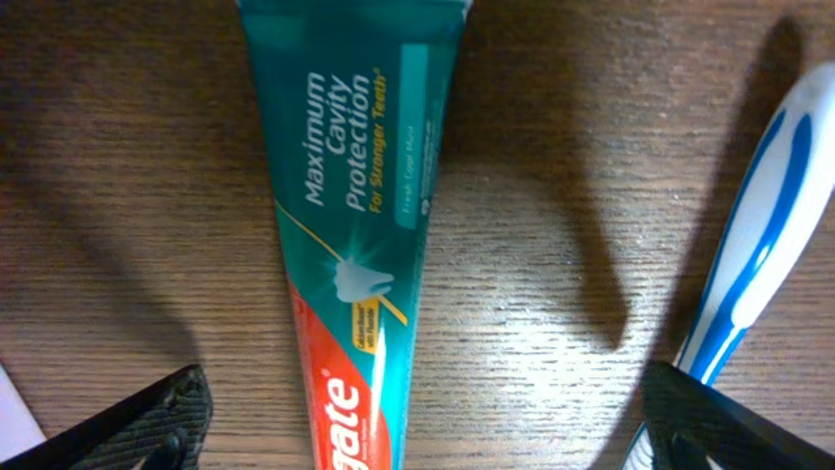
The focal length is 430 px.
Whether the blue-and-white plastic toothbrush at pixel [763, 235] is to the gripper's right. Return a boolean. True
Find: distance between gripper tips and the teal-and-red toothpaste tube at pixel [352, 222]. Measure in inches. It's 2 inches.
